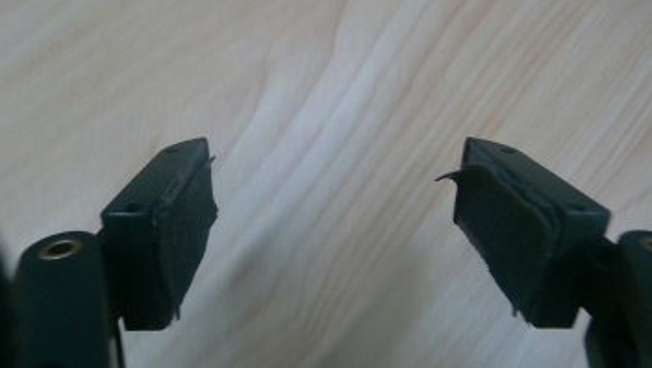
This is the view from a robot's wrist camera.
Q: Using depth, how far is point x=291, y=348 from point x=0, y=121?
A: around 13.4 centimeters
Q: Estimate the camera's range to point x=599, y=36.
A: around 16.7 centimeters
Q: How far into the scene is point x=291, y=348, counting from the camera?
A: around 11.2 centimeters
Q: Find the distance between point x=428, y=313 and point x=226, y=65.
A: around 11.5 centimeters
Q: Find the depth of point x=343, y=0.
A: around 17.3 centimeters
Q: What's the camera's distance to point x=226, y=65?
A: around 15.6 centimeters
